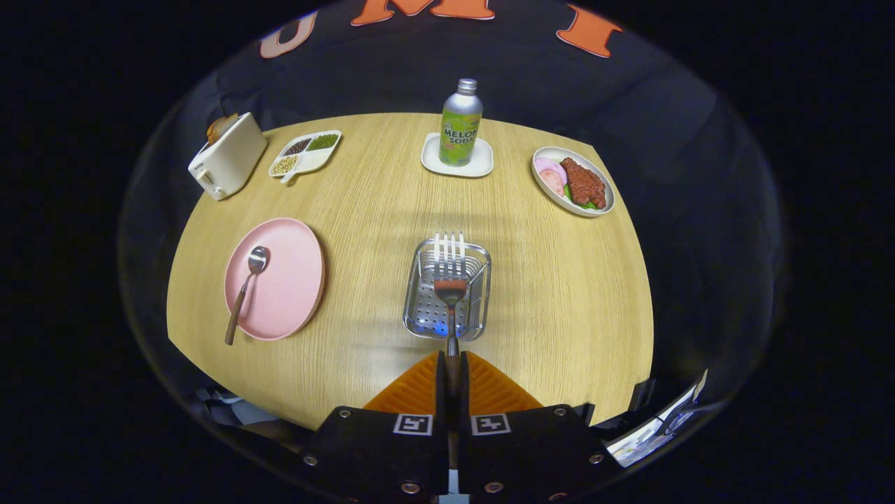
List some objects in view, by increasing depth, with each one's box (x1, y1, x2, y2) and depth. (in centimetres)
- green soda bottle: [439, 78, 483, 167]; 26.5 cm
- metal wire basket: [403, 239, 491, 341]; 26.7 cm
- pink plate: [224, 218, 324, 340]; 26.9 cm
- silver spoon: [225, 246, 268, 345]; 27.8 cm
- white divided dish: [268, 130, 342, 183]; 36.9 cm
- brown meat patty: [560, 158, 599, 204]; 37.3 cm
- white divided dish: [420, 132, 494, 178]; 40.6 cm
- white divided dish: [531, 146, 615, 217]; 41.6 cm

